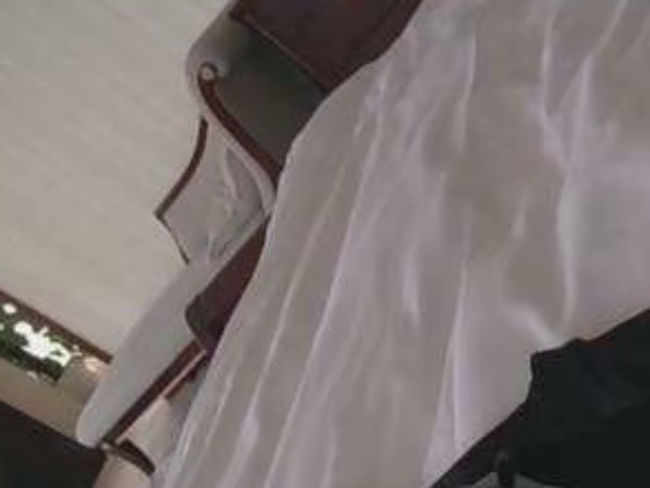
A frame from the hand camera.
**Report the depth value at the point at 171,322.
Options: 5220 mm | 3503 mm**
3503 mm

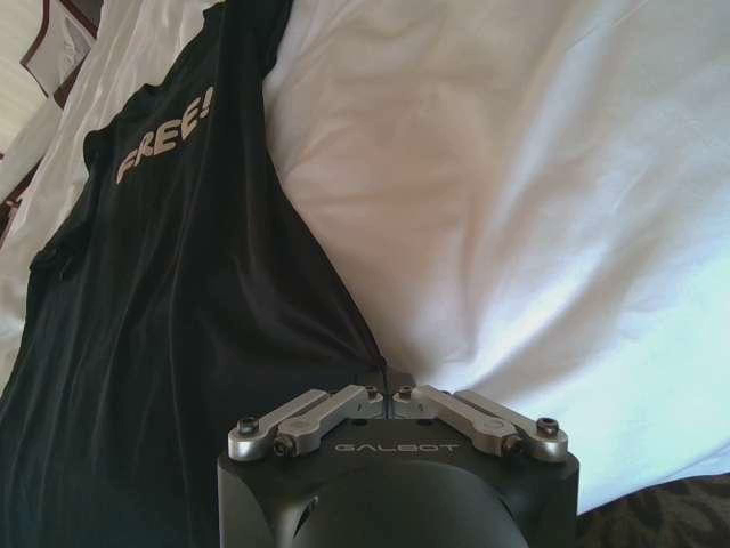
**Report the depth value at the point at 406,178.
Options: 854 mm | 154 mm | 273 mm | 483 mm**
273 mm

